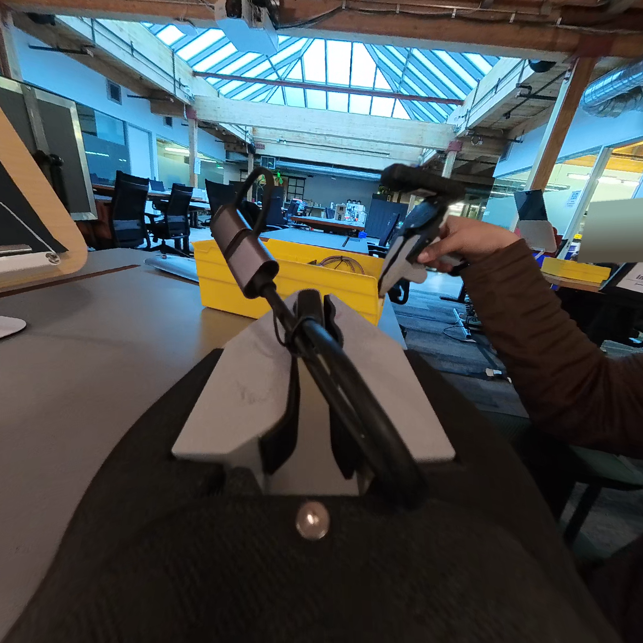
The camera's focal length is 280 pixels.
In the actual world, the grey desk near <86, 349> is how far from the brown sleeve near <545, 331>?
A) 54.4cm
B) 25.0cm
A
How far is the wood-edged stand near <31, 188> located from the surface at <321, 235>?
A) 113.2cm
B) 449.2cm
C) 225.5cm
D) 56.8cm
C
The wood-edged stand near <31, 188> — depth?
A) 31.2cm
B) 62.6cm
A
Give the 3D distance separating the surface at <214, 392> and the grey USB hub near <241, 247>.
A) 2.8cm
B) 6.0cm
B
